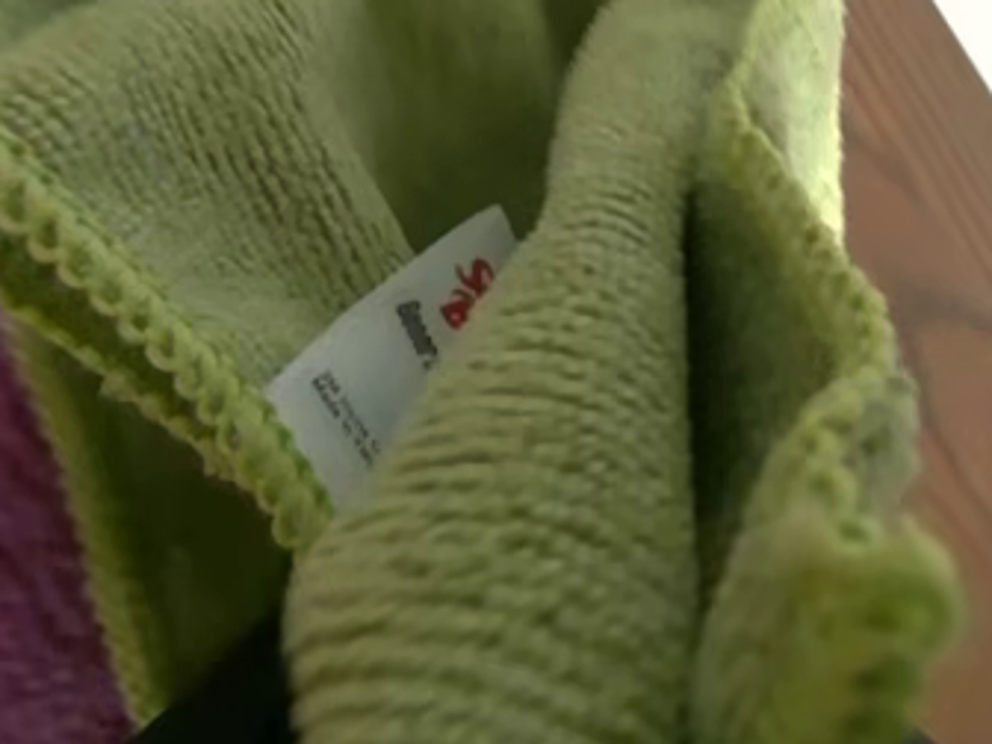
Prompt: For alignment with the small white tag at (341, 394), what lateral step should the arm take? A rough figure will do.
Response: left: 2cm

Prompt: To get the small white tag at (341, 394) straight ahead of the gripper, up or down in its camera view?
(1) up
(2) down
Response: 1

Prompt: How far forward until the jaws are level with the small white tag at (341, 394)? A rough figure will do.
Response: 1cm

